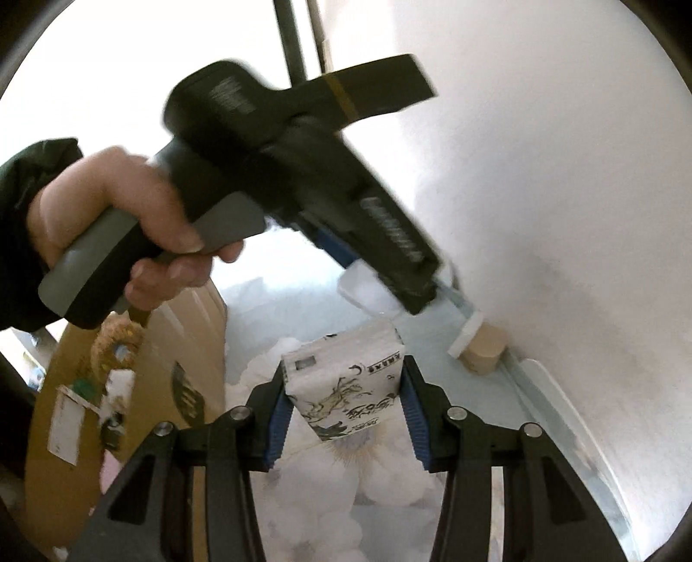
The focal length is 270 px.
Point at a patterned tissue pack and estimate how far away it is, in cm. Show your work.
Pixel: (342, 381)
Endpoints: (292, 402), (402, 360)
Apparent size = √((402 - 292)² + (402 - 360)²) = 118 px
Physical size ≈ 4.5 cm
Distance from the camera = focal length × physical size / apparent size = 270 × 4.5 / 118 = 10.3 cm
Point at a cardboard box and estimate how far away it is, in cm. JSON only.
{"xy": [178, 369], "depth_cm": 15.0}
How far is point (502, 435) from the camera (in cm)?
6.4
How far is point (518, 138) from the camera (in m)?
0.11
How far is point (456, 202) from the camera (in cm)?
19.1
